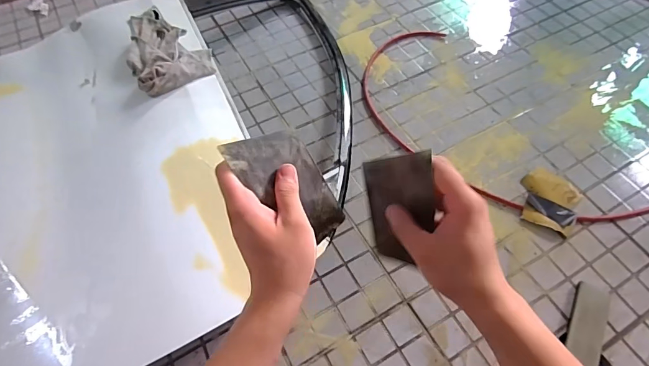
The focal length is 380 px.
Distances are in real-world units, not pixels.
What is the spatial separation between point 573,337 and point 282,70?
1216 millimetres

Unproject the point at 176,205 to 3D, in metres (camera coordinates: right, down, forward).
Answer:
(-0.331, 0.050, 0.846)

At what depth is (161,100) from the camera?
1022mm

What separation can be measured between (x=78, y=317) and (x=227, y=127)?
0.54m

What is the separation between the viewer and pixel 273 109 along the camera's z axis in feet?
4.30

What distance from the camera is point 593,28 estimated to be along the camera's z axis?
63.66 inches

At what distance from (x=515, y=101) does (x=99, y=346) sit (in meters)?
1.41

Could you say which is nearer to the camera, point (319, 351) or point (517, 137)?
point (319, 351)

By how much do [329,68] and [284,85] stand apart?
0.18 metres

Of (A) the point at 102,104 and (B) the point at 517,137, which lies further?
(B) the point at 517,137

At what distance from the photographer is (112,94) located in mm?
1070

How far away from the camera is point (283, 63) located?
4.755ft

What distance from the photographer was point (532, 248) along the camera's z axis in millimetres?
1038

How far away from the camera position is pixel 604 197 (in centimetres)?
114.7

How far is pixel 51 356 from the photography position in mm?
719

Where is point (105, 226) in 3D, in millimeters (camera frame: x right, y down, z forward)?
(-488, 97, 842)

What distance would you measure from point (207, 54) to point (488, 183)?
37.99 inches

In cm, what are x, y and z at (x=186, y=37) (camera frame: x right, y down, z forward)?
(-44.5, -47.1, 121.8)

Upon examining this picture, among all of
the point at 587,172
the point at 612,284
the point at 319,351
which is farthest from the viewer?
the point at 587,172

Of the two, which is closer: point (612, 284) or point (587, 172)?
point (612, 284)

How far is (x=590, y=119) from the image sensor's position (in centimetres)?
133.3

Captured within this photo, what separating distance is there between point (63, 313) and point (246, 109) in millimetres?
792

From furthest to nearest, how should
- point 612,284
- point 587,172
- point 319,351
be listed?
point 587,172 > point 612,284 > point 319,351
